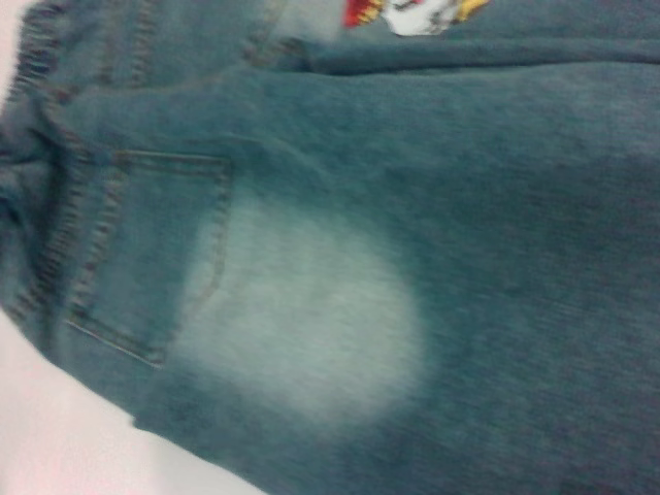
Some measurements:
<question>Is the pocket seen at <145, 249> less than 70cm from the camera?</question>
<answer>Yes</answer>
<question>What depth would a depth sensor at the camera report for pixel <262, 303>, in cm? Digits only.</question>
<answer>29.6</answer>
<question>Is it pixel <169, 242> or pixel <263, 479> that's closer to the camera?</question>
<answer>pixel <263, 479></answer>
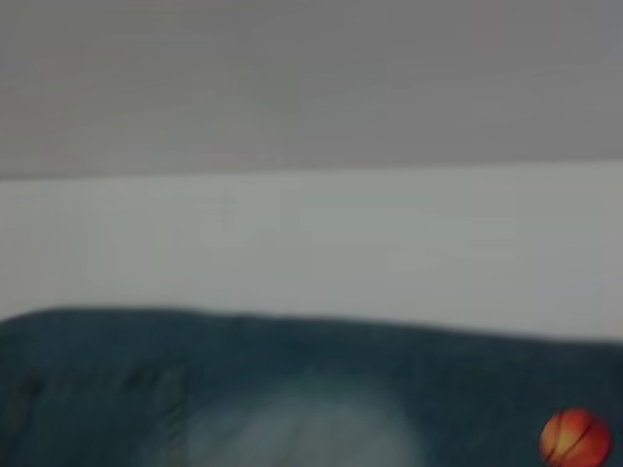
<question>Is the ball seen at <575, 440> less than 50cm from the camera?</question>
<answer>Yes</answer>
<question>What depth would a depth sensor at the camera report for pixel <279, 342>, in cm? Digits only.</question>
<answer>42.7</answer>
